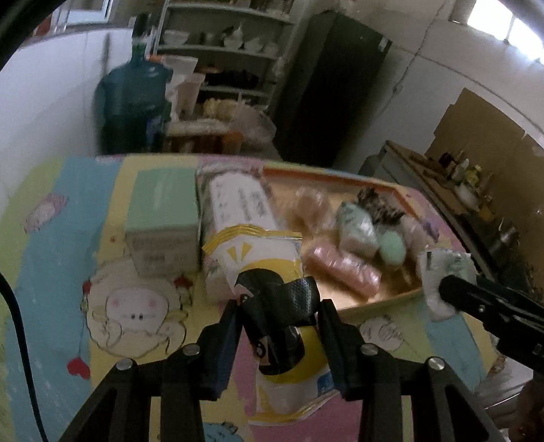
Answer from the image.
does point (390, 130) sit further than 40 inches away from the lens Yes.
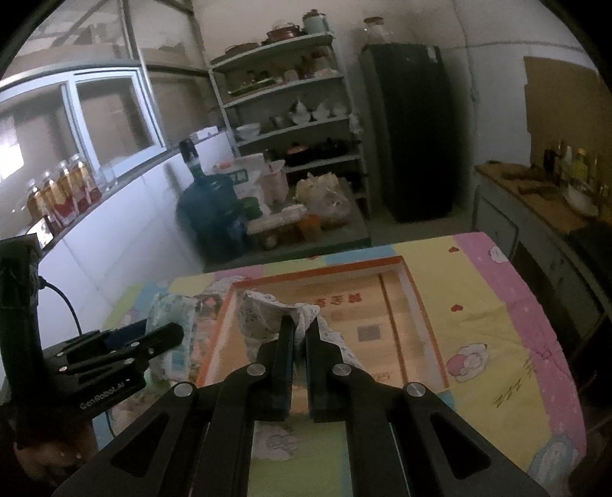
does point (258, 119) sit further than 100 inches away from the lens No.
